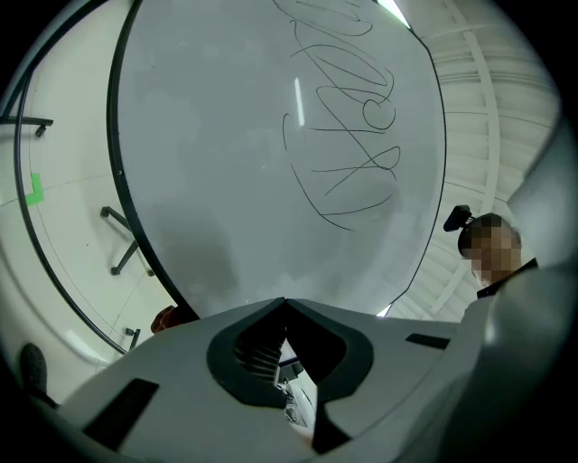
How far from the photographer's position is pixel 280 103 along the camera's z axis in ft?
0.551

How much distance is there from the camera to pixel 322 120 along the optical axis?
19.3 centimetres

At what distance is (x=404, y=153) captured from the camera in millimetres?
259
